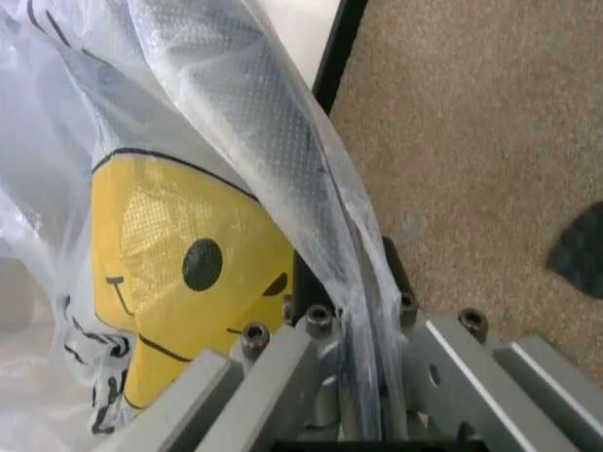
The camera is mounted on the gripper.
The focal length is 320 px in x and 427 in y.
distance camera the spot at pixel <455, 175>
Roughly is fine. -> ~16 inches.
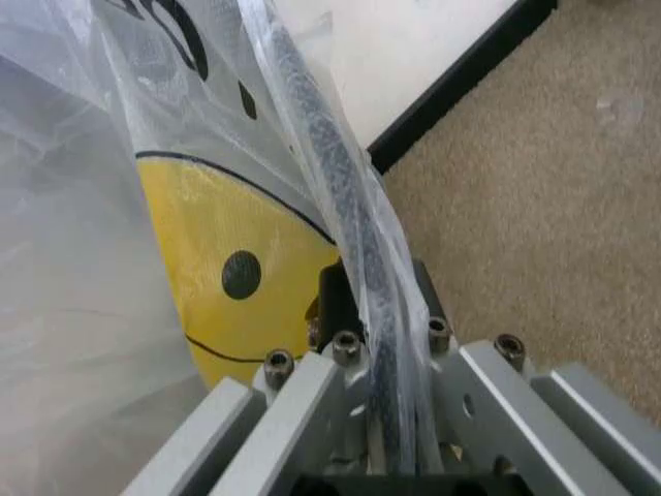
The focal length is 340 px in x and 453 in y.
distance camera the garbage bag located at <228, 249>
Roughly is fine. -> ~5 inches.
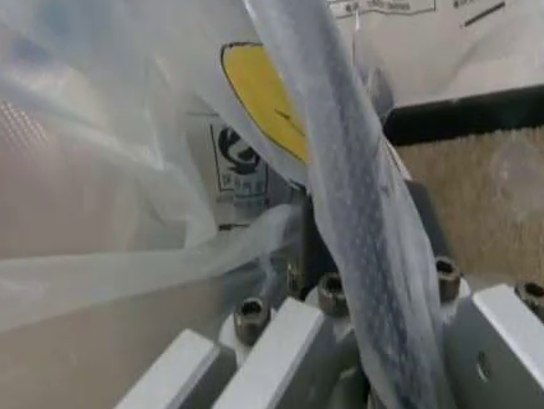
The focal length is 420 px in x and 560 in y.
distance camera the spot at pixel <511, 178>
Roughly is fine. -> ~19 inches.
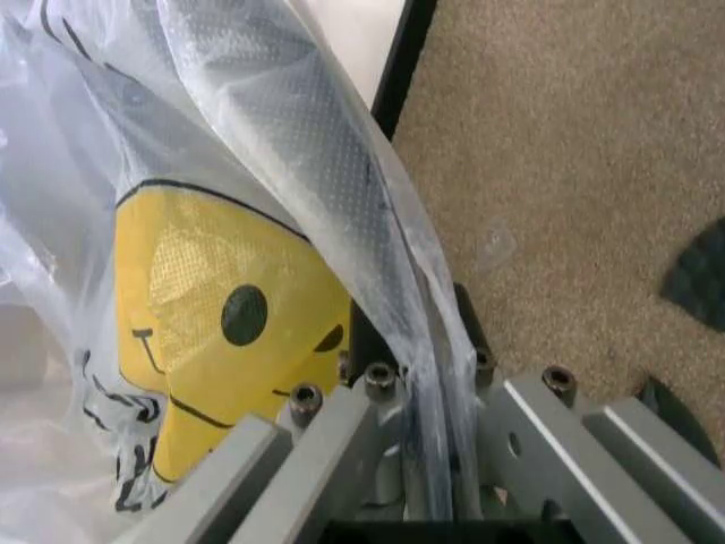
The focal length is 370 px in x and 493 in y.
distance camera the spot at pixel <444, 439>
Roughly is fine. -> ~4 inches.
